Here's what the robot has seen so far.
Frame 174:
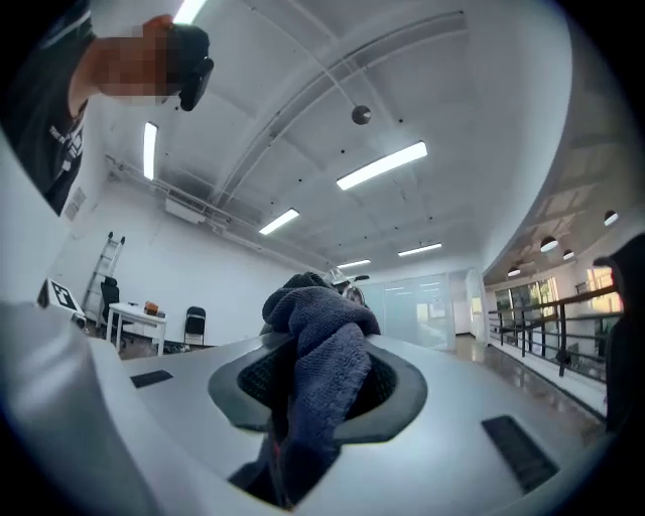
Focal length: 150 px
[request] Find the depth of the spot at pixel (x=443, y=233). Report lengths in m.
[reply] 4.16 m
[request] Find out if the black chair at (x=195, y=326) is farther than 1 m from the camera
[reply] yes
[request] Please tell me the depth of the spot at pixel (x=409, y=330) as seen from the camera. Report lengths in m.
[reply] 4.16 m
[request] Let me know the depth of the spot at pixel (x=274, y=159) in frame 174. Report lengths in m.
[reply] 2.52 m
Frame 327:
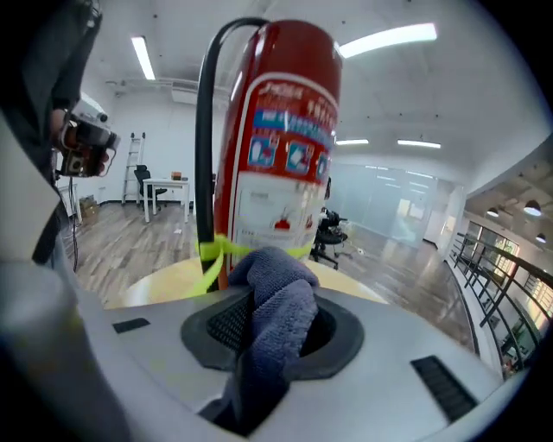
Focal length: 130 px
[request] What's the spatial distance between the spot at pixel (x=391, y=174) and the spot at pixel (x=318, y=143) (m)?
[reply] 5.58 m
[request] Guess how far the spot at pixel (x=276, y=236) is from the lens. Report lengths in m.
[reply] 0.11 m
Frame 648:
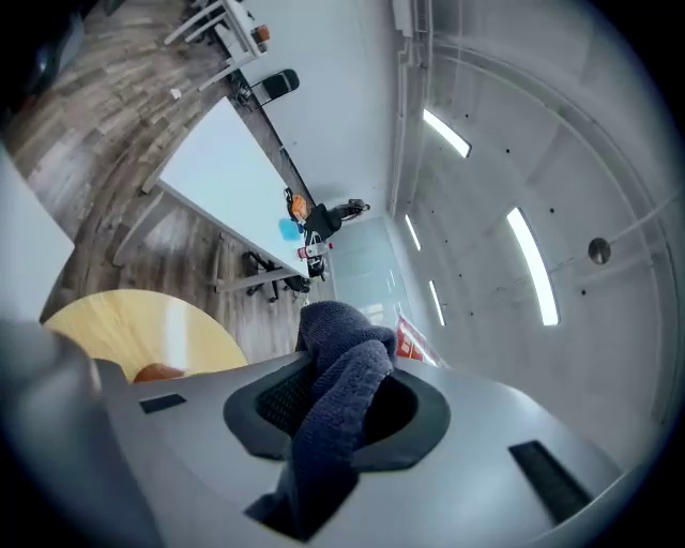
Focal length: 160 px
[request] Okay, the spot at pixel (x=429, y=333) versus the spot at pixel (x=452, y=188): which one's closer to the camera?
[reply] the spot at pixel (x=452, y=188)
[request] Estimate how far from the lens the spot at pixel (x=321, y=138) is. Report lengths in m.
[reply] 3.14 m
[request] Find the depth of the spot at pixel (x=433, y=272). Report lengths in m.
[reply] 5.12 m
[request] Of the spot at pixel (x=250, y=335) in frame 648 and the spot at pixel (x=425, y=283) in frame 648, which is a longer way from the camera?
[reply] the spot at pixel (x=425, y=283) in frame 648
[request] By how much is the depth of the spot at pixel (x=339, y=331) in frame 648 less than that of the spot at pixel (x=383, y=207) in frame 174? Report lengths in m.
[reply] 3.55 m
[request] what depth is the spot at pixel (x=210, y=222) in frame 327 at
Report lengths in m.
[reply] 0.09 m
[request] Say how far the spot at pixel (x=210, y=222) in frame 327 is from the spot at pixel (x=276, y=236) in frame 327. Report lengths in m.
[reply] 0.05 m
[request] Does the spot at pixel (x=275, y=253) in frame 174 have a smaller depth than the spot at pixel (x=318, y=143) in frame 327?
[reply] no
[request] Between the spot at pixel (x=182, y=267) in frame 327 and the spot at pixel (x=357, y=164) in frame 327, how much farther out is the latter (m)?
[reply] 4.33 m
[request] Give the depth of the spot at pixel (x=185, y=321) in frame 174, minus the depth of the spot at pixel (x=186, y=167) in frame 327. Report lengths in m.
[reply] -0.56 m
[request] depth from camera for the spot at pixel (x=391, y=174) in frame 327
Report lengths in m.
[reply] 3.56 m
